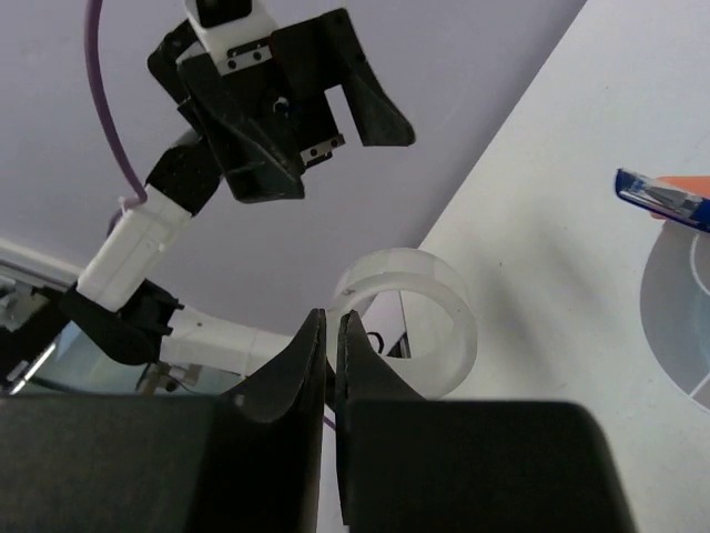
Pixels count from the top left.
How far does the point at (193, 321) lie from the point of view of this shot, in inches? 22.1
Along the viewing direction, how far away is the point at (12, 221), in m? 0.783
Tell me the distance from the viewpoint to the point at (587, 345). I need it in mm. 377
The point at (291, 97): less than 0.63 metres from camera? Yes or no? Yes.
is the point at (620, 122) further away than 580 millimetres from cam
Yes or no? No.
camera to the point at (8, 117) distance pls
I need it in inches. 26.9
